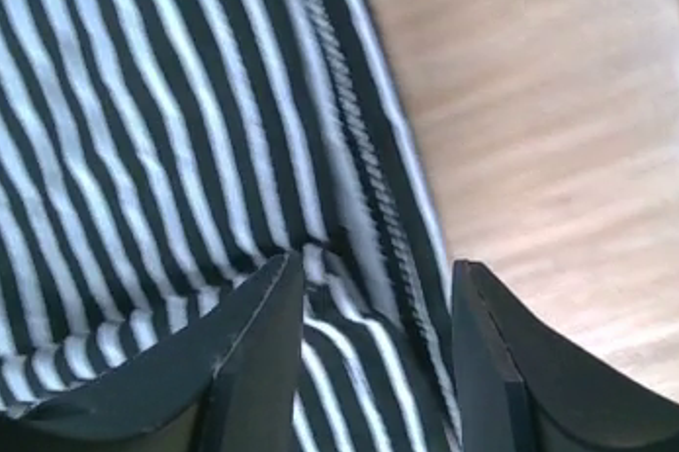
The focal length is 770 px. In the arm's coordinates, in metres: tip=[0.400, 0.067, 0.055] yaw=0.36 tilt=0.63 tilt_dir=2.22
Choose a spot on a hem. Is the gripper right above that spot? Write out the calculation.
Hem: pixel (355, 245)
Going straight down, the gripper lands at: (409, 215)
Error right in the picture ≈ -0.013 m
Error up in the picture ≈ -0.009 m
Picture right, in the arm's axes = (cos(yaw), sin(yaw)) = (cos(0.36), sin(0.36)) = (0.936, 0.352)
Picture up, in the arm's axes = (-sin(yaw), cos(yaw)) = (-0.352, 0.936)
Move = error right * picture right + error up * picture up = -0.013 * (0.936, 0.352) + (-0.009) * (-0.352, 0.936) = (-0.009, -0.013) m
Target = tip + move = (0.400, 0.067) + (-0.009, -0.013) = (0.391, 0.054) m
Length of the move = sqrt((-0.009)^2 + (-0.013)^2) = 0.016 m
Lined up (within 0.02 m)? 0.016 < 0.02, so yes
